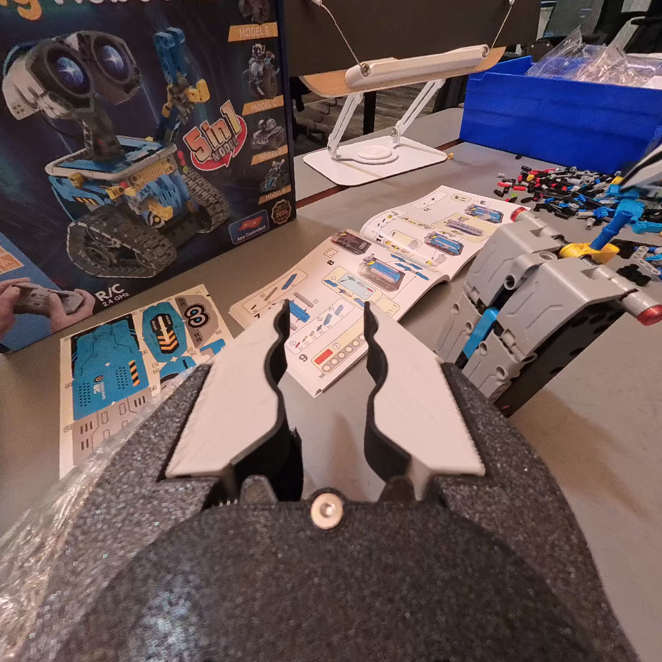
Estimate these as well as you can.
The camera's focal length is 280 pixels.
Question: Can you tell how far point (334, 88) is from the camera (cm)?
Answer: 32.9

Question: Please compute the straight-line distance between point (484, 304) and point (470, 243). I need it in cm.
Answer: 18.0

Question: Range to point (502, 236) (cm)?
Answer: 13.4

Question: Please report the distance between the lens and point (461, 549). I need it in cm.
Answer: 4.7

Question: how far away is point (179, 22) from point (334, 88)
I need it in cm.
Answer: 19.1

Question: Estimate how far from the lens point (484, 304) is. I need it in cm.
Answer: 15.1

Question: How far from the camera would you say point (470, 243) is (cm)?
Answer: 29.8

